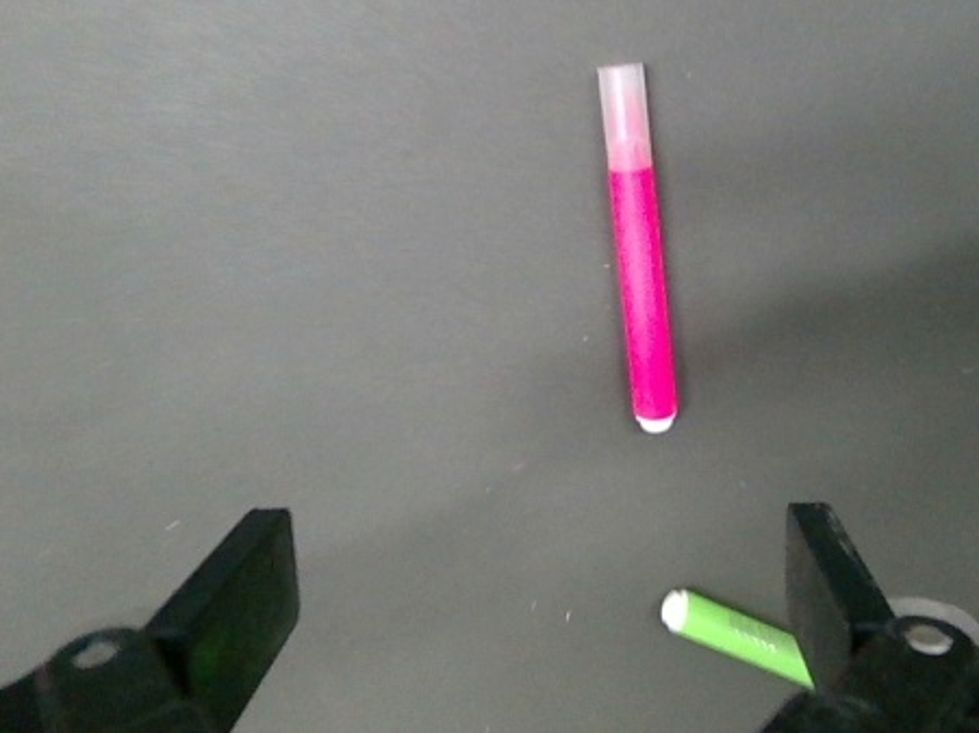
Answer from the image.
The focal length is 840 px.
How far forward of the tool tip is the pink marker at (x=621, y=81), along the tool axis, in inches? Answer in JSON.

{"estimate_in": 5.2}

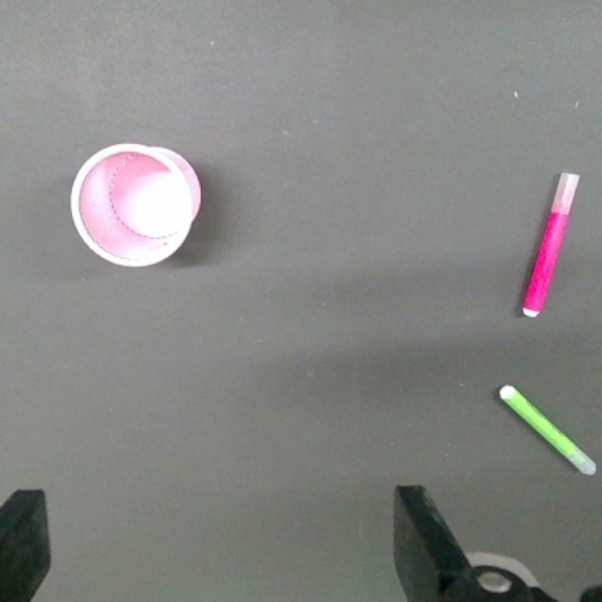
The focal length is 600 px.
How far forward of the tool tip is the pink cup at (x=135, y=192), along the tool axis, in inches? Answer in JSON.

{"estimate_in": 14.6}

